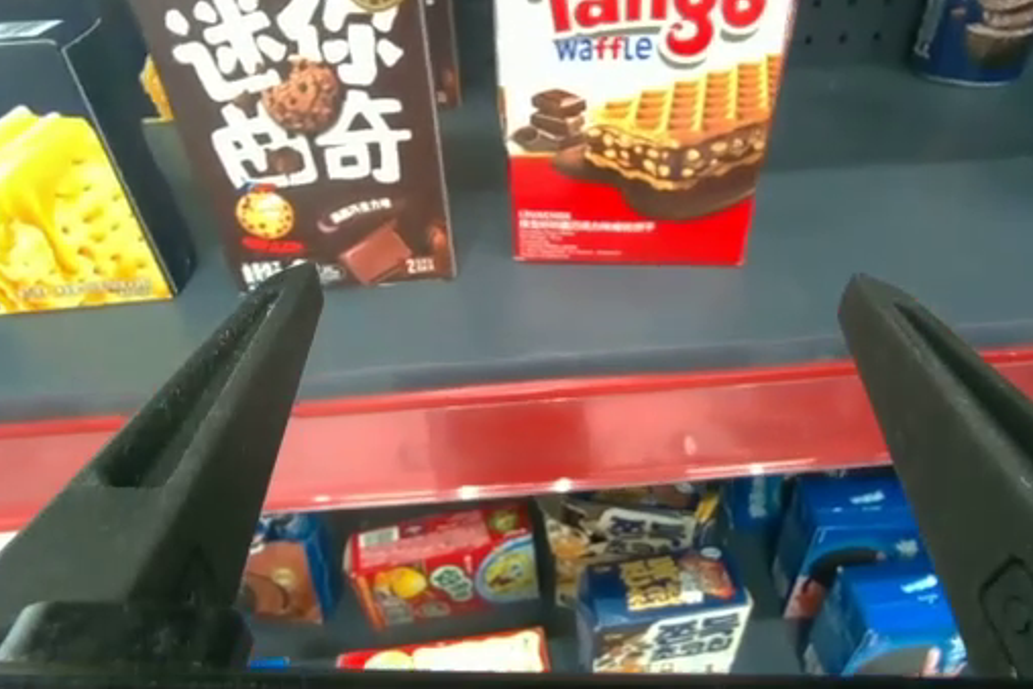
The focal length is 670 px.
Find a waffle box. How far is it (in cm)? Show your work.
Location: (640, 96)
Opposite edges: (500, 111), (775, 111)
Apparent size = 775 - 500 = 275 px
Real size ≈ 10.0 cm
Depth = focal length × real size / apparent size = 670 × 10.0 / 275 = 24.4 cm
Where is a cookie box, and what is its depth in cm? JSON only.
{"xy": [294, 121], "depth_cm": 22.9}
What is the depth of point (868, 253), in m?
0.291
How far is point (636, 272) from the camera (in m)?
0.282
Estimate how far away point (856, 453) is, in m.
0.245
